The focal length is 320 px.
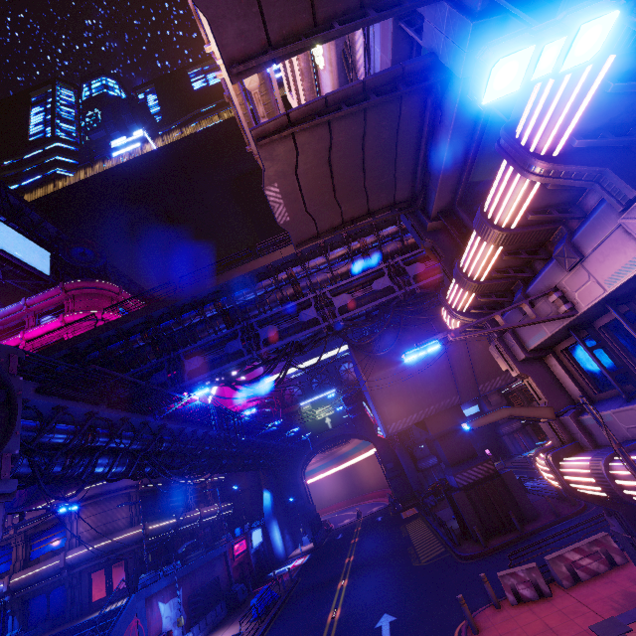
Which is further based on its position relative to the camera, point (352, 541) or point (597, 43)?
point (352, 541)

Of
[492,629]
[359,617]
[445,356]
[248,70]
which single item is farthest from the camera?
[445,356]

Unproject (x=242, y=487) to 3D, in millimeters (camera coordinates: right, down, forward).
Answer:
(-11288, 25492, 47844)

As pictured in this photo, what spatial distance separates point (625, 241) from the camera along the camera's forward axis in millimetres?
4535

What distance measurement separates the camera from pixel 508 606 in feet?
38.4

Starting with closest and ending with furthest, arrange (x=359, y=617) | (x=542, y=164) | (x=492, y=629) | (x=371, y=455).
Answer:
(x=542, y=164) → (x=492, y=629) → (x=359, y=617) → (x=371, y=455)

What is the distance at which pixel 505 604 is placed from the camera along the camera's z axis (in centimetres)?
1190

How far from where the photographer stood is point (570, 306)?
230 inches

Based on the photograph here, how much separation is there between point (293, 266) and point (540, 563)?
63.8 feet

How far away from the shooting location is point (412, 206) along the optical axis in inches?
388

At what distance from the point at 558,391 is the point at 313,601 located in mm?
23005

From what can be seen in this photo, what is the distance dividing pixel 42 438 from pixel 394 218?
67.2ft

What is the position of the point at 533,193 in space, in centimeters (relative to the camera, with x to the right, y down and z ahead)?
(333, -193, 492)

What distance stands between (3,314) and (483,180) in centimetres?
5099

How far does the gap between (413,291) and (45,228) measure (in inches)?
1876

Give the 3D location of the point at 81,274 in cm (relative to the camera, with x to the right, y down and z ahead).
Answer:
(-2957, -542, 3984)

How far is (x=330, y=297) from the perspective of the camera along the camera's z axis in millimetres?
19953

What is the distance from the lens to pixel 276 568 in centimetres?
3750

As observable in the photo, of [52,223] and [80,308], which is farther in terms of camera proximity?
[52,223]

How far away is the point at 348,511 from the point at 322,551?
30795 mm

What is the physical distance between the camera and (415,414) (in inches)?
879

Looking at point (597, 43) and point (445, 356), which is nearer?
point (597, 43)

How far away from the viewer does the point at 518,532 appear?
58.9 ft
